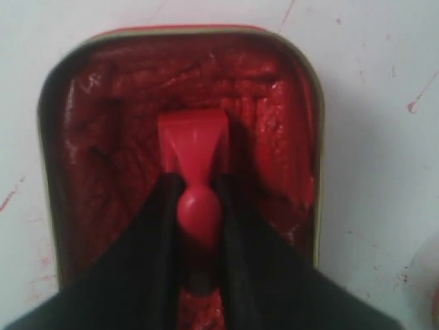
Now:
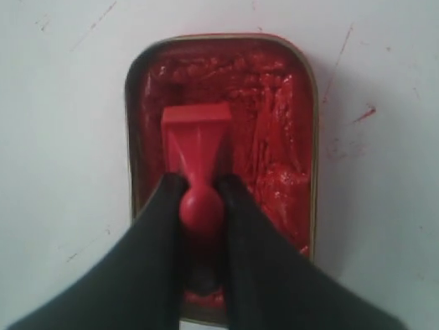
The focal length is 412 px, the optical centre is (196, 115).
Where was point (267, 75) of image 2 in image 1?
moved
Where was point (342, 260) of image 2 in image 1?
hidden
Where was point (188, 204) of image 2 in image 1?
moved
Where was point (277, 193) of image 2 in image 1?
hidden
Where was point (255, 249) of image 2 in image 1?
on the gripper
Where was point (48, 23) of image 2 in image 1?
out of view
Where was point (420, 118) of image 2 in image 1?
[367, 100]
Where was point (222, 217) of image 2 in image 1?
on the gripper
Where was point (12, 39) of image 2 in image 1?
out of view
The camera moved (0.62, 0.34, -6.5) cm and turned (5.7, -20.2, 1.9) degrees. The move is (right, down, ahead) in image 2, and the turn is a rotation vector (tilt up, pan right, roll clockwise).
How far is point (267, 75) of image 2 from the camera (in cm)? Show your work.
Same point in image 1: it moved, so can't triangulate
Estimated depth ~ 17.1 cm
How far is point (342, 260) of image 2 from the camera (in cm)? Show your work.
Same point in image 1: hidden, so can't triangulate
Estimated depth ~ 19.2 cm
